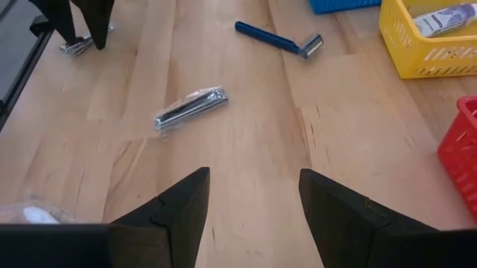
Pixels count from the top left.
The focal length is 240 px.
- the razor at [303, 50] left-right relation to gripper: right
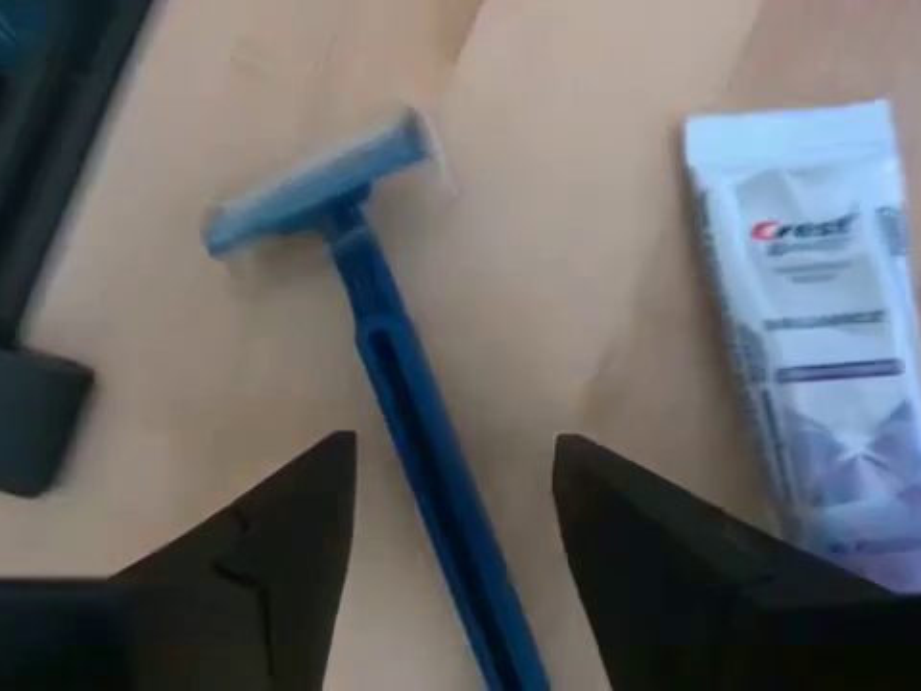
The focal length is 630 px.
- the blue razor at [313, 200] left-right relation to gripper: left
